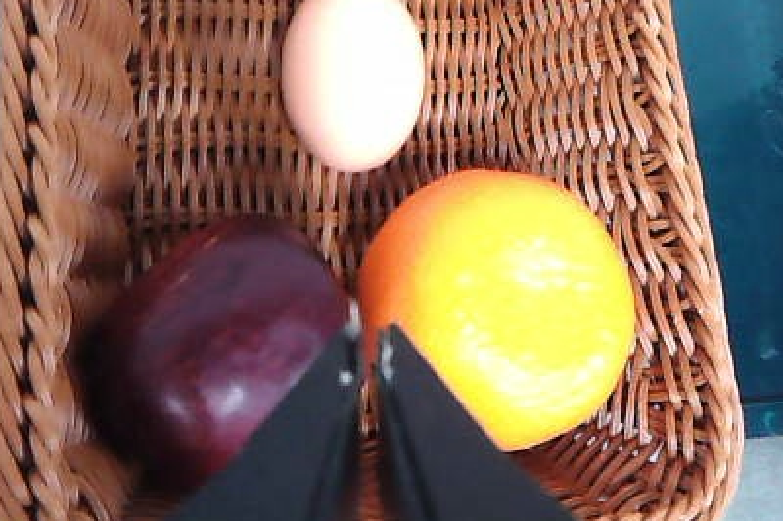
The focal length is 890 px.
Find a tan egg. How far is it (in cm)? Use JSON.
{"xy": [355, 63], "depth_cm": 25.6}
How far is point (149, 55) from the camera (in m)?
0.275
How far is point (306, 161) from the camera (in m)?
0.286
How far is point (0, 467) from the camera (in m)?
0.187
